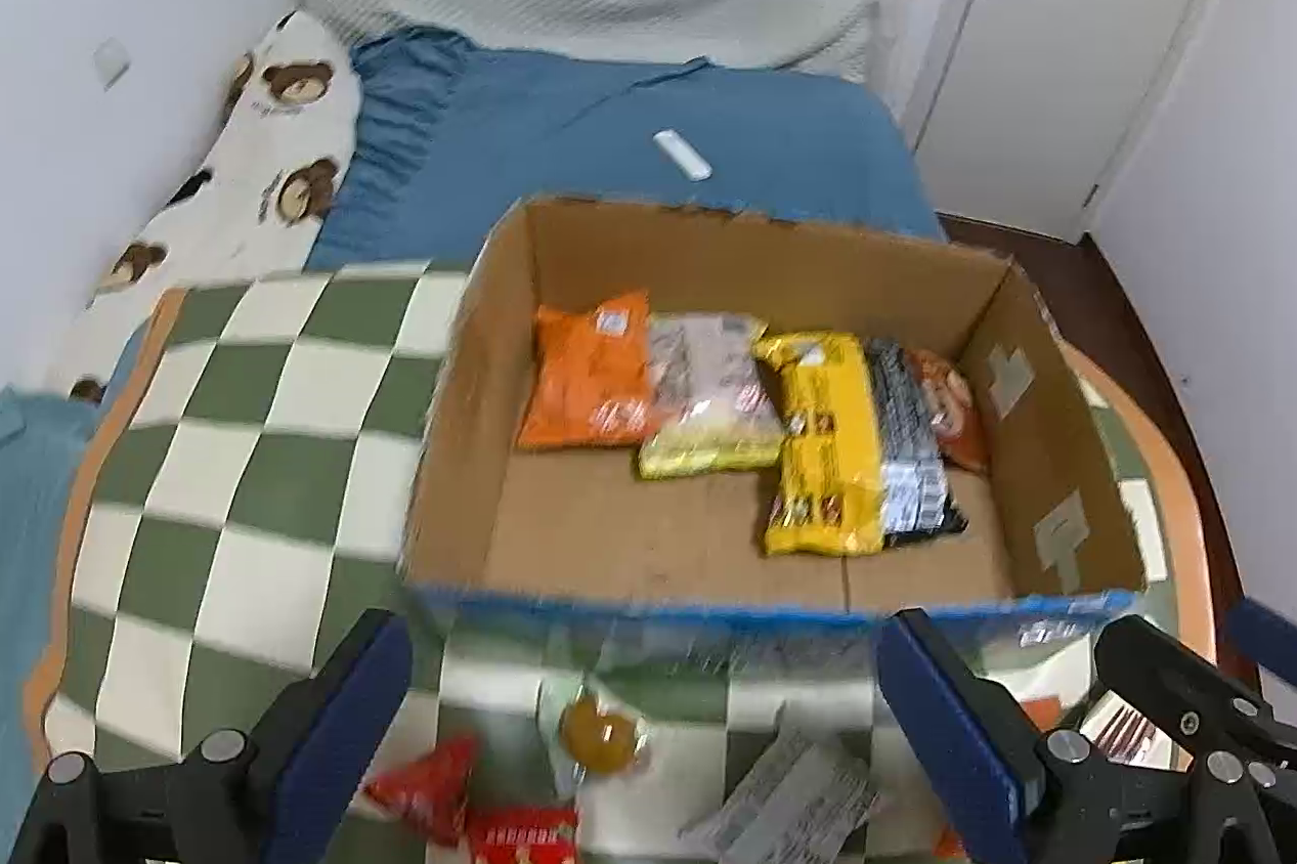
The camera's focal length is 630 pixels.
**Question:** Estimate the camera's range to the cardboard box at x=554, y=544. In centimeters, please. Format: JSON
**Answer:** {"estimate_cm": 32.3}

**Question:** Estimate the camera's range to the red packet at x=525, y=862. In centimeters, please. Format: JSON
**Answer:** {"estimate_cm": 24.7}

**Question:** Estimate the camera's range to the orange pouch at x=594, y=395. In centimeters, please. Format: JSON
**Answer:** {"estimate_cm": 35.7}

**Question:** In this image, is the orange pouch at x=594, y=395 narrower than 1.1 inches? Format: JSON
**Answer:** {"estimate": false}

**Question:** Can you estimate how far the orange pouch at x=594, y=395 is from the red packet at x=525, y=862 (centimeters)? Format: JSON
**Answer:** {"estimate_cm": 25.3}

